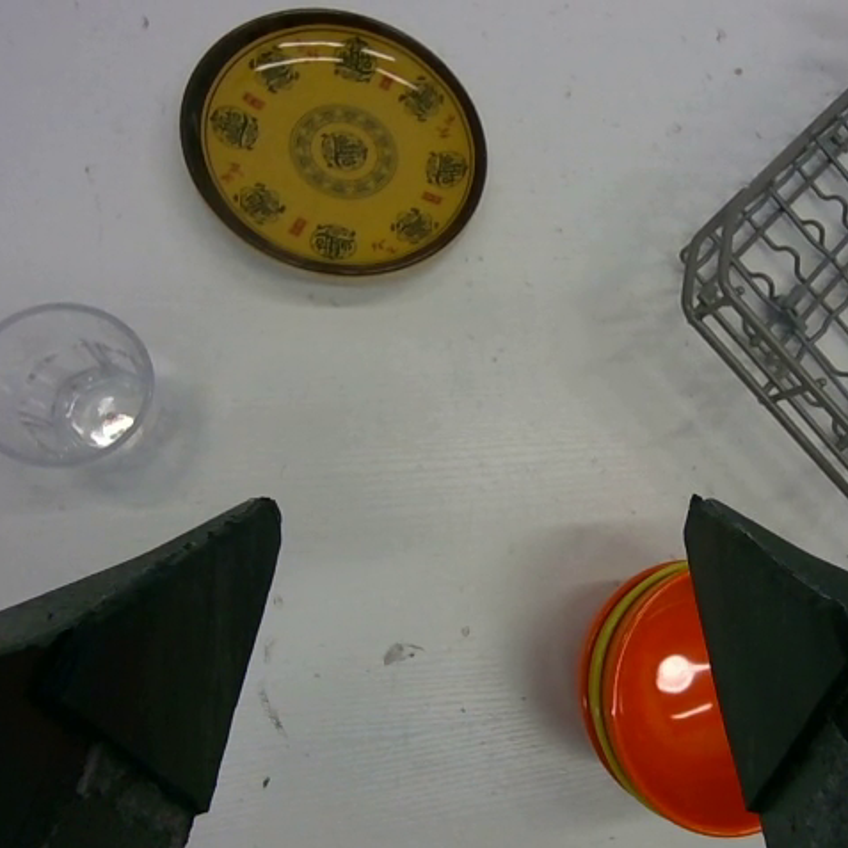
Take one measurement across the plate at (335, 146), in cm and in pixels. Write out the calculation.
Actual size ~ 15.0 cm
Edges: (195, 73), (471, 211)
Apparent size = sqrt((471 - 195)**2 + (211 - 73)**2) = 309 px
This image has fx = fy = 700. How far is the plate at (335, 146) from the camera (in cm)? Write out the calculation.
Distance from the camera = focal length * actual size / apparent size = 700 * 15.0 / 309 = 34.0 cm
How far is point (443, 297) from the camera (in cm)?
37.8
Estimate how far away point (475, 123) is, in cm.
37.6
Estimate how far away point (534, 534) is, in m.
0.368
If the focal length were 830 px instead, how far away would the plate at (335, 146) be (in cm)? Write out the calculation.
Distance from the camera = focal length * actual size / apparent size = 830 * 15.0 / 309 = 40.3 cm
